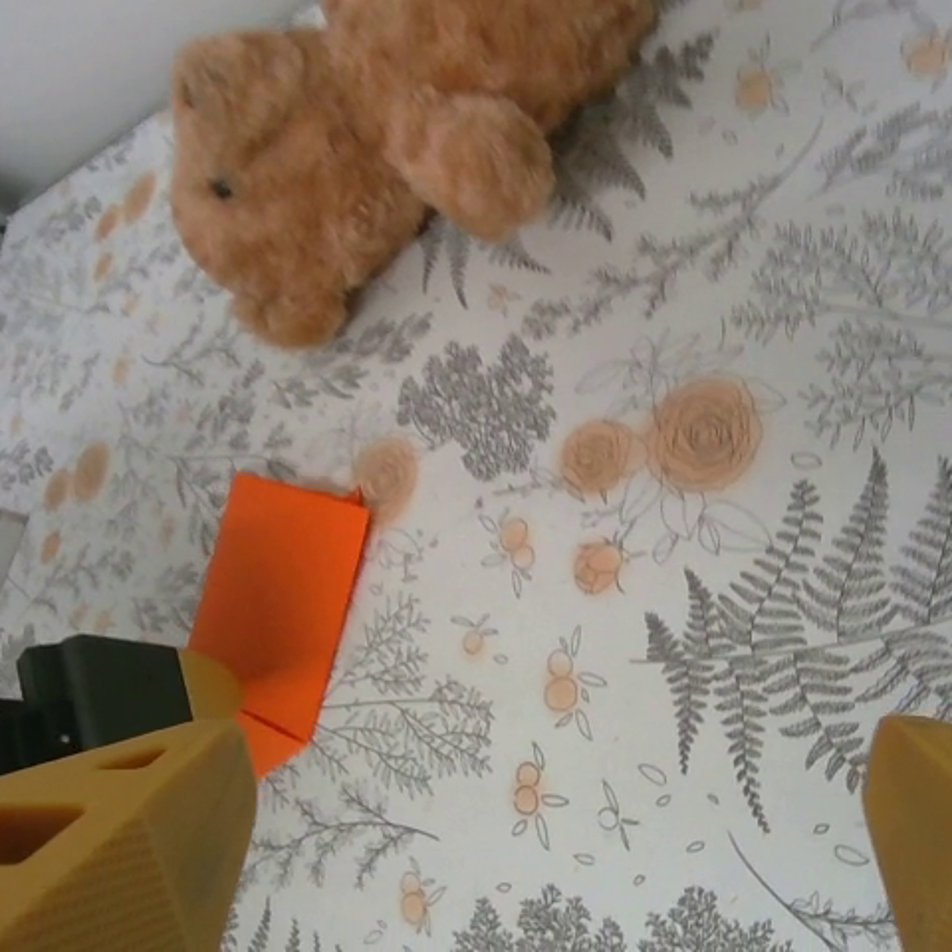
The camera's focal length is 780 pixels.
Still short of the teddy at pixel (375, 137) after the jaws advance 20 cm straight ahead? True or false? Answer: True
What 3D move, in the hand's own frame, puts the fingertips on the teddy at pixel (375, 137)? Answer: Left 7.0 cm, up 5.6 cm, forward 25.9 cm
